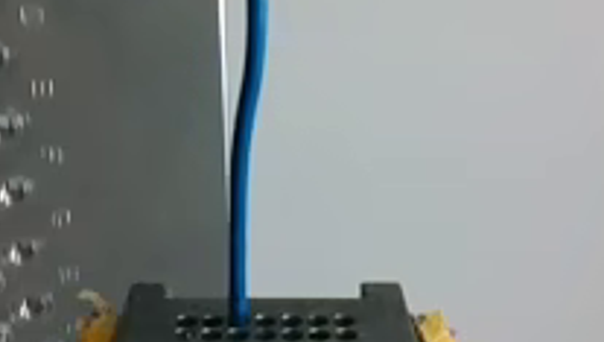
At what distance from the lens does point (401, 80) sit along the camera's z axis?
93.2 centimetres

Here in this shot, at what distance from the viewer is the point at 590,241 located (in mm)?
1138

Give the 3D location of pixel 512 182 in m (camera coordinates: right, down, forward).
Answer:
(0.251, 0.015, 1.074)

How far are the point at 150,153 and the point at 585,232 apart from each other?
0.97 metres

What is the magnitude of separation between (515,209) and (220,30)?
901mm

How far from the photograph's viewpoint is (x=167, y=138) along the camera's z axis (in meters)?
0.25

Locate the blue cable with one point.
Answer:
[249,112]

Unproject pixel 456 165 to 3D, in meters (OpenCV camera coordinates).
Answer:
(0.178, -0.006, 1.030)

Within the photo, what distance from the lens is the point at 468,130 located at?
1.02 meters

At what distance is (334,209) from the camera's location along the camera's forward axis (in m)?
0.96

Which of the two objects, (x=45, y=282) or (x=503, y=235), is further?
(x=503, y=235)

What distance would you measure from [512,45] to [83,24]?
820mm

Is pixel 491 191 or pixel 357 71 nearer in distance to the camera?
pixel 357 71

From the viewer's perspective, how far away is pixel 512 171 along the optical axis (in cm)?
106.6

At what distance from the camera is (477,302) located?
114.0cm

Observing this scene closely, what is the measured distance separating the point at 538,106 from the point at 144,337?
3.162ft

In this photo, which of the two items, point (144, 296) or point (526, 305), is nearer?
point (144, 296)

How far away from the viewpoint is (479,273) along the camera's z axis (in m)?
1.12
